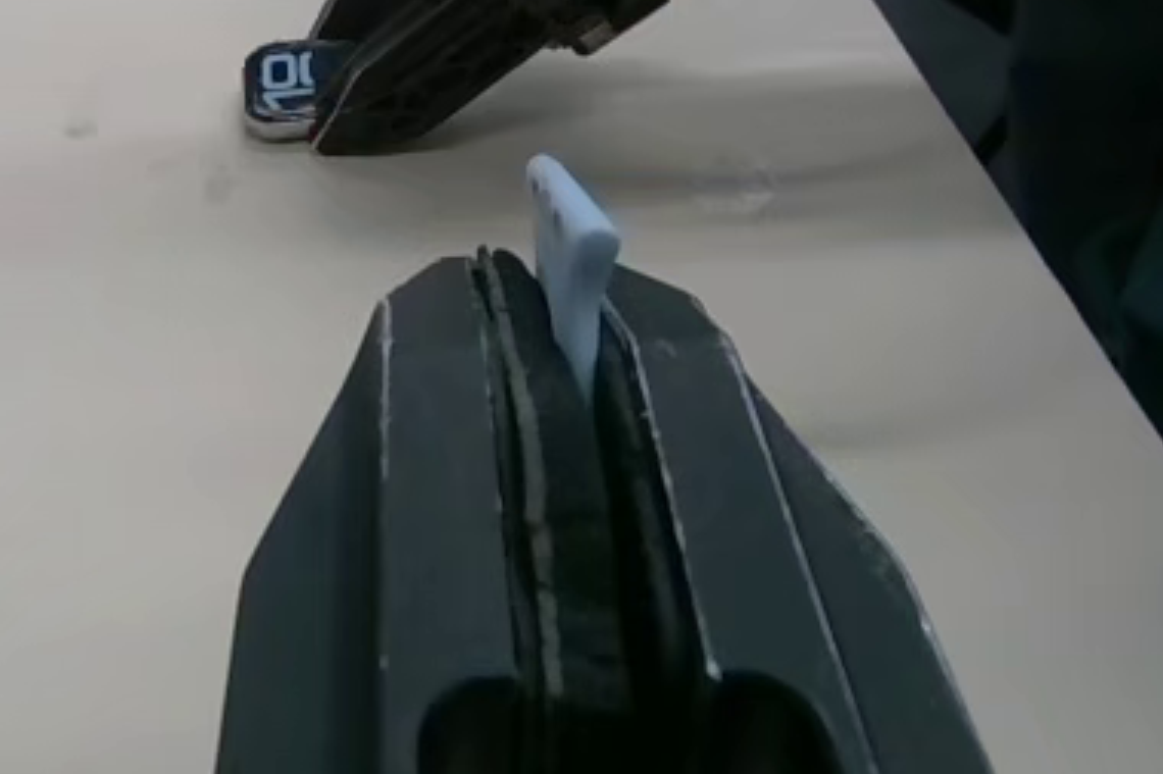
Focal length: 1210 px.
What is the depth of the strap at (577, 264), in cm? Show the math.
True size ≈ 1.4 cm
Endpoints: (571, 176), (587, 399)
Size in the image = √((587 - 571)² + (399 - 176)²) = 224 px
Depth = focal length · true size / size in the image = 1210 · 1.4 / 224 = 7.6 cm
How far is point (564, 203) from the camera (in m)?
0.076
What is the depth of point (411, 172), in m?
0.313
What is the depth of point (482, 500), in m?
0.064
